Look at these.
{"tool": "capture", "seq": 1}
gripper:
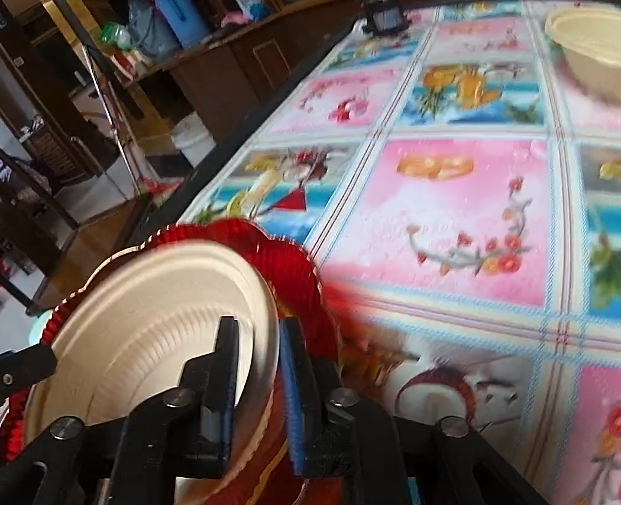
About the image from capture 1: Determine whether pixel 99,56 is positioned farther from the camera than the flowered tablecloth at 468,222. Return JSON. {"answer": true}
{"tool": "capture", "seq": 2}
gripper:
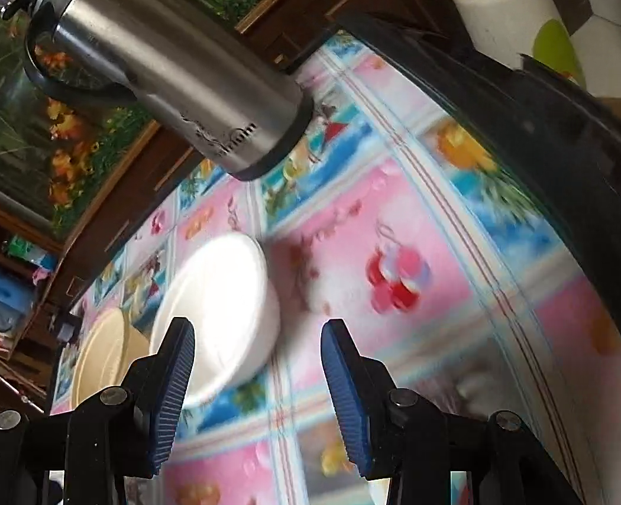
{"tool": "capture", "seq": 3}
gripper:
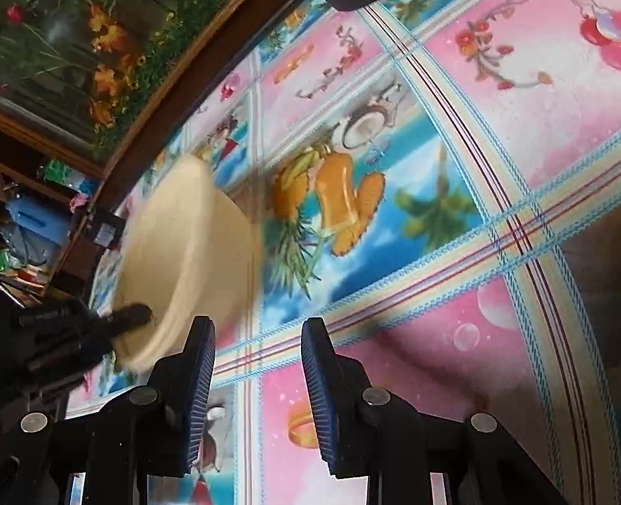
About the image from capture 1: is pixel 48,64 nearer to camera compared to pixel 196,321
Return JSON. {"answer": false}
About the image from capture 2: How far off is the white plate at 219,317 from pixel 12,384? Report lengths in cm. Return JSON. {"answer_cm": 240.3}
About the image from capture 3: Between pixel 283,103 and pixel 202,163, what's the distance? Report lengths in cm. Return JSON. {"answer_cm": 9.6}
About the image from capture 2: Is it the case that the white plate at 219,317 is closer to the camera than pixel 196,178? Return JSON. {"answer": true}
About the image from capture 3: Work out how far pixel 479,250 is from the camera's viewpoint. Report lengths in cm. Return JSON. {"answer_cm": 12.3}
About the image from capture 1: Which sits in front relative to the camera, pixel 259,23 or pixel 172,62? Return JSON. {"answer": "pixel 259,23"}
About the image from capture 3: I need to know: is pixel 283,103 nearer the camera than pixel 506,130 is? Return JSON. {"answer": false}
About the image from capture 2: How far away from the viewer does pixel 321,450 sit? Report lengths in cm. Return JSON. {"answer_cm": 18.0}
